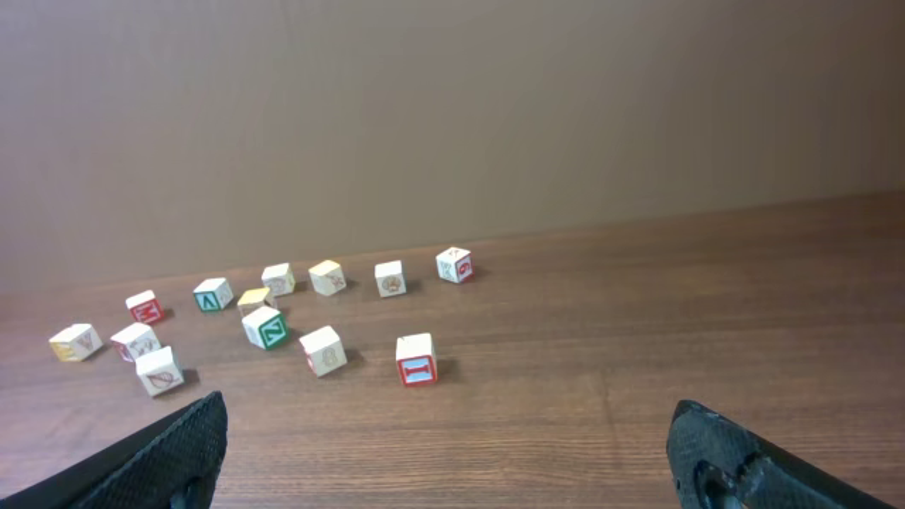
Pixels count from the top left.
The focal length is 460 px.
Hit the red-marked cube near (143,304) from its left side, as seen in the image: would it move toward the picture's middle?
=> yes
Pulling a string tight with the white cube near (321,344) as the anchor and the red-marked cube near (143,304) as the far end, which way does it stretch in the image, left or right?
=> left
